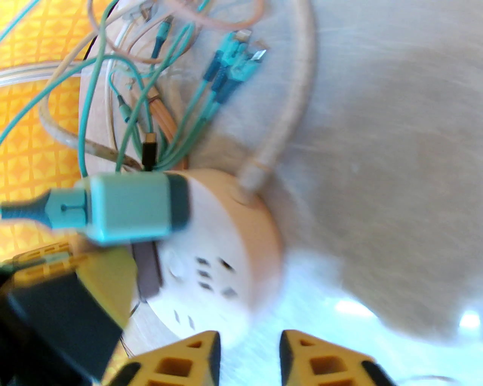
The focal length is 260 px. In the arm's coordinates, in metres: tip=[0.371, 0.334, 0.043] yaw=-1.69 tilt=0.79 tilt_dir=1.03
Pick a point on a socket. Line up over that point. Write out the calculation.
Socket: pixel (226, 256)
Where the gripper would land: (299, 295)
Gap right in the picture ≈ -0.018 m
Gap up in the picture ≈ 0.026 m
Picture right, in the arm's axes = (cos(yaw), sin(yaw)) = (cos(-1.69), sin(-1.69)) = (-0.119, -0.993)
Picture up, in the arm's axes = (-sin(yaw), cos(yaw)) = (0.993, -0.119)
Move = gap right × picture right + gap up × picture up = -0.018 × (-0.119, -0.993) + 0.026 × (0.993, -0.119) = (0.028, 0.015) m
Goal = tip + move = (0.371, 0.334) + (0.028, 0.015) = (0.399, 0.349) m
Length of the move = √(0.028² + 0.015²) = 0.032 m
Lined up already (within 0.02 m)? 0.032 ≥ 0.02, so no
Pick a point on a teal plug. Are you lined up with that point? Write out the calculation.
Teal plug: pixel (128, 211)
Where the gripper would land: (299, 295)
Gap right in the picture ≈ -0.039 m
Gap up in the picture ≈ 0.047 m
Picture right, in the arm's axes = (cos(yaw), sin(yaw)) = (cos(-1.69), sin(-1.69)) = (-0.119, -0.993)
Picture up, in the arm's axes = (-sin(yaw), cos(yaw)) = (0.993, -0.119)
Move = gap right × picture right + gap up × picture up = -0.039 × (-0.119, -0.993) + 0.047 × (0.993, -0.119) = (0.051, 0.033) m
Goal = tip + move = (0.371, 0.334) + (0.051, 0.033) = (0.422, 0.367) m
Length of the move = √(0.051² + 0.033²) = 0.061 m
Lined up (within 0.02 m)? 0.061 ≥ 0.02, so no
